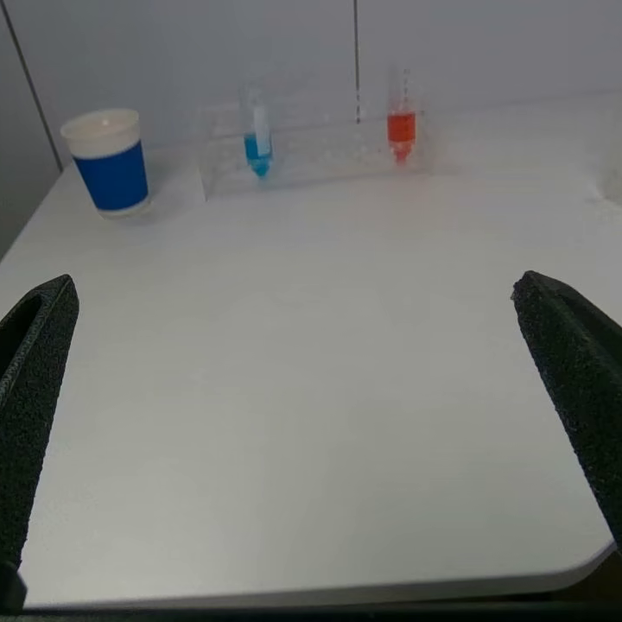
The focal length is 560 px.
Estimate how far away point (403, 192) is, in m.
0.549
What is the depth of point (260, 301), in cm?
43.6
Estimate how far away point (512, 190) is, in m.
0.524
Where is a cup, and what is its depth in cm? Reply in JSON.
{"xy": [101, 135], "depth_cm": 53.1}
